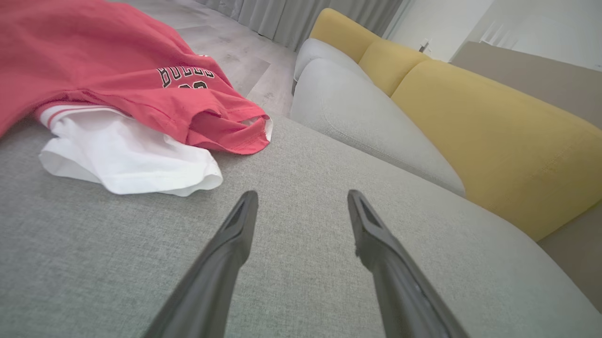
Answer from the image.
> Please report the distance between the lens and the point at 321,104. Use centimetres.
Approximately 72.2 centimetres.
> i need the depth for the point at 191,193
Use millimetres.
Approximately 173 millimetres.
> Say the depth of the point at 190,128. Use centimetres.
Approximately 20.7 centimetres.
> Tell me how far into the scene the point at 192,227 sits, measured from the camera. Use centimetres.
Approximately 16.3 centimetres.
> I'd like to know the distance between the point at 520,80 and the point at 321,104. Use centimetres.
Approximately 110.9 centimetres.
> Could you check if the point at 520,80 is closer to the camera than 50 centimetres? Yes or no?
No.
